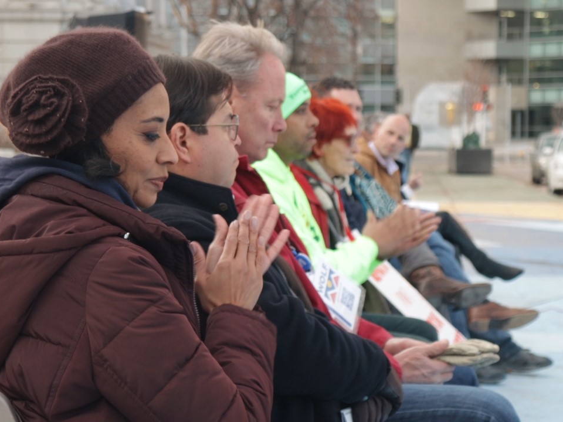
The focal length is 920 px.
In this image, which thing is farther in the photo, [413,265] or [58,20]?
[58,20]

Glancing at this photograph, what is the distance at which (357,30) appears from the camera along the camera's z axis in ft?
82.5

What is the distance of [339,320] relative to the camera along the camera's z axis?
9.64 feet

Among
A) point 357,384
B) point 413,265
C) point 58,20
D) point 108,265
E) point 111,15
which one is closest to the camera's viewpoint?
point 108,265

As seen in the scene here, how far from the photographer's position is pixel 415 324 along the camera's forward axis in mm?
3819

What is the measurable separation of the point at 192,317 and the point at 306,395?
2.16 ft

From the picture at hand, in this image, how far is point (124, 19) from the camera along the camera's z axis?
630cm

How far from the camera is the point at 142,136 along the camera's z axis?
5.91ft

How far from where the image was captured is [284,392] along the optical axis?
89.5 inches

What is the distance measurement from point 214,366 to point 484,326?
11.9ft

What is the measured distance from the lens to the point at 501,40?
68.9 metres

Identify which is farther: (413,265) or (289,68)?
(289,68)

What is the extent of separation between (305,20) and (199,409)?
22183mm

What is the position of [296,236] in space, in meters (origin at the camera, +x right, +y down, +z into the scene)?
(0.05, 0.09, 3.23)

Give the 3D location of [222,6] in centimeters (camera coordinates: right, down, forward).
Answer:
(-141, -487, 2206)

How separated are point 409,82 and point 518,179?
37444 millimetres

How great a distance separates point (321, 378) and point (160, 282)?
0.80 meters

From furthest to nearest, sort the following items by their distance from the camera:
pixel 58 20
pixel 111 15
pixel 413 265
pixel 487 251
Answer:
1. pixel 58 20
2. pixel 487 251
3. pixel 111 15
4. pixel 413 265

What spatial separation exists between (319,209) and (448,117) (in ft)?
174

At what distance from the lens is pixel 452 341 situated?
167 inches

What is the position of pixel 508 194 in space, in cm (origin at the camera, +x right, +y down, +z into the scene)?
(512, -38, 2090)

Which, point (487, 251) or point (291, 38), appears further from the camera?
point (291, 38)

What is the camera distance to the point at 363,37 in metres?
29.4
